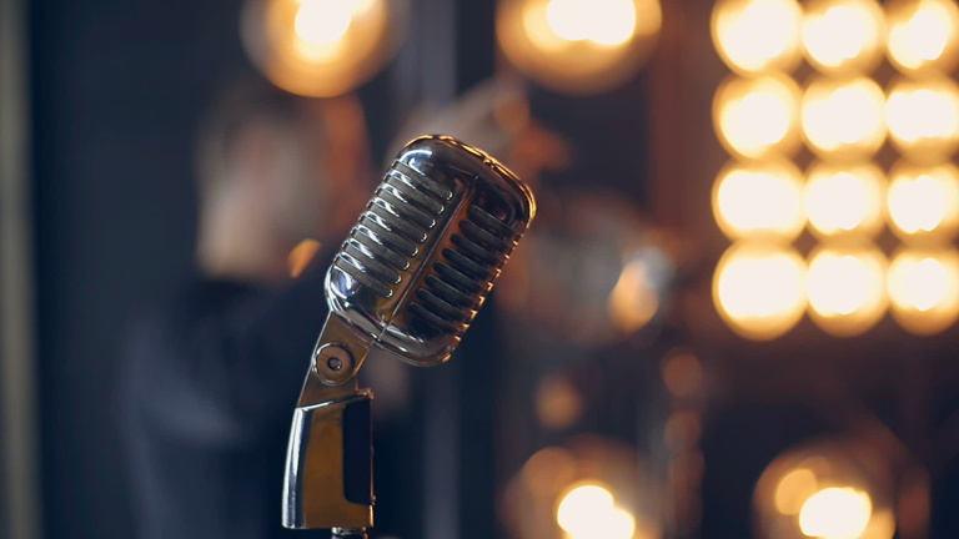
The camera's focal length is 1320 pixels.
Need to know how much deeper the blurred stage light at (759, 290) is than the vintage microphone at (396, 312). Tell me briefly.
Answer:
The gap is 0.81 metres.
What's the depth to the spot at (828, 166)? Tell me briefly.
Answer:
Close to 1.42 metres.
What's the length of the vector from the vintage microphone at (396, 312) to the blurred stage light at (759, 290)? Tell me briefly.
Answer:
Close to 0.88 metres.
I'm wondering how far the spot at (828, 166) is from the spot at (426, 462). Tell me briefly.
Answer:
About 0.53 metres, straight-line.
Estimate the real-world distance between the spot at (89, 363) and the spot at (751, 165). Tell me briefly.
Answer:
Around 0.74 metres, point to point.
Estimate the distance from the camera to the spot at (751, 165). Tell me briefly.
Answer:
The camera is 1.41 metres from the spot at (751, 165).
